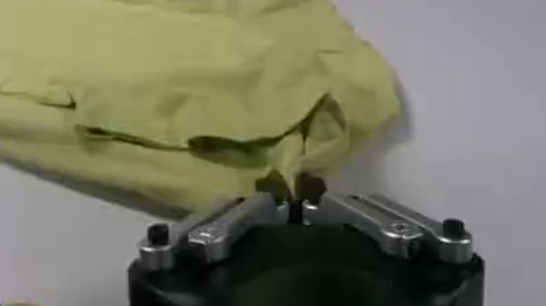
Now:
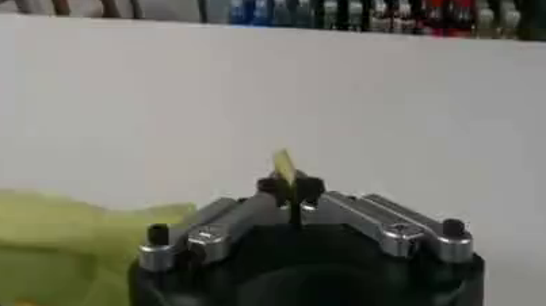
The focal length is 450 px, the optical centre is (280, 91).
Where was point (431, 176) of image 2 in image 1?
[389, 49]
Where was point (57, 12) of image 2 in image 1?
out of view
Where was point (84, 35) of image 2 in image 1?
out of view
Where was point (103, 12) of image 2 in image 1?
out of view
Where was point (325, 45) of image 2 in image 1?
out of view
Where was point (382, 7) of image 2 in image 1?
out of view
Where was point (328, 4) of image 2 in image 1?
out of view
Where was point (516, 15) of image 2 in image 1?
out of view
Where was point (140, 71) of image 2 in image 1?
out of view
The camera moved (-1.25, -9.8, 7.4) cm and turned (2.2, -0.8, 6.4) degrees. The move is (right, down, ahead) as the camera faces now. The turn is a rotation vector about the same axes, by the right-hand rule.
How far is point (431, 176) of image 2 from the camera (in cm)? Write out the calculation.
Match in image 1: (389, 49)
Lens distortion: small
Without the rotation = (389, 49) rotated by (-2.2, 0.8, -6.4) degrees = (391, 54)
Shift in y = 54 - 176 = -122 px
Pixels from centre = 54 - 91 = -37 px
Depth = (focal length * move down - pixels from centre * move ahead) / shift = (450 * (-9.8) - (-37) * 7.4) / (-122) = (-4410 - (-273.8)) / (-122) = -4136.2 / (-122) = 33.9 cm
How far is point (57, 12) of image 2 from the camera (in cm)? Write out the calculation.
Match in image 1: out of view, so can't triangulate
Estimated depth ~ 138.8 cm
